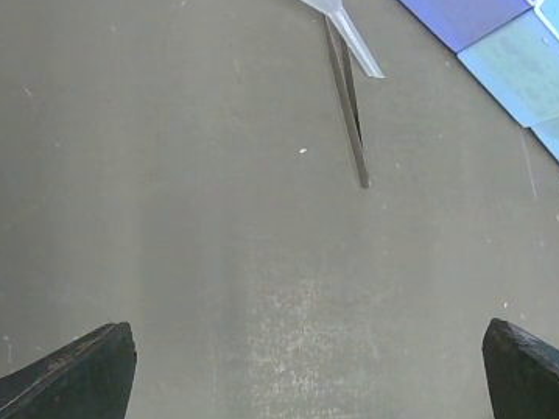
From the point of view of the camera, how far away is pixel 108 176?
30.7 centimetres

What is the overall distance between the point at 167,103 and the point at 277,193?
0.247ft

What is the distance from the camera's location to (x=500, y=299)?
1.272ft

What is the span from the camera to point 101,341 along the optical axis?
0.421ft

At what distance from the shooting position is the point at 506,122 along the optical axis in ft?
1.347

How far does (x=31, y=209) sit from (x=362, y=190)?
180 millimetres

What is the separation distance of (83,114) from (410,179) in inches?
7.52

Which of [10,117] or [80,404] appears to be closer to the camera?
[80,404]

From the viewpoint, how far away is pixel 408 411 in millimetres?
351

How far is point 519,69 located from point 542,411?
0.308 metres

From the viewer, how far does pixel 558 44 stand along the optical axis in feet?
1.112

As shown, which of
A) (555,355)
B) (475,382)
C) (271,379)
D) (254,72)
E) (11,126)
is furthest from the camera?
(475,382)

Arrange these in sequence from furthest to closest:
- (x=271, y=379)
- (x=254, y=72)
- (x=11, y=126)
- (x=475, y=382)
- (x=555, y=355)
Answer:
(x=475, y=382) > (x=254, y=72) > (x=271, y=379) > (x=11, y=126) > (x=555, y=355)

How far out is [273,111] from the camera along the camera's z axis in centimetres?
34.6

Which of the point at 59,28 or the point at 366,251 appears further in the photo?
the point at 366,251

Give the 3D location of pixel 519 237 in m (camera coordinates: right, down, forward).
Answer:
(0.161, 0.019, 0.401)

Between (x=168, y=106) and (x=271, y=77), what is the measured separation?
62 millimetres

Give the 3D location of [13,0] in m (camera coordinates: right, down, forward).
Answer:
(-0.127, -0.099, 0.303)

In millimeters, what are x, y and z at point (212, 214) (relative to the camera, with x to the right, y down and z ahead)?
(-35, 3, 324)

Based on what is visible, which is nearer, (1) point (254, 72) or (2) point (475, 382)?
(1) point (254, 72)

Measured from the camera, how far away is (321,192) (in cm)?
35.0

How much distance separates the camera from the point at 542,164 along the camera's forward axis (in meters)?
0.417

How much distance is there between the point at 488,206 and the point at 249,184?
16.4 cm
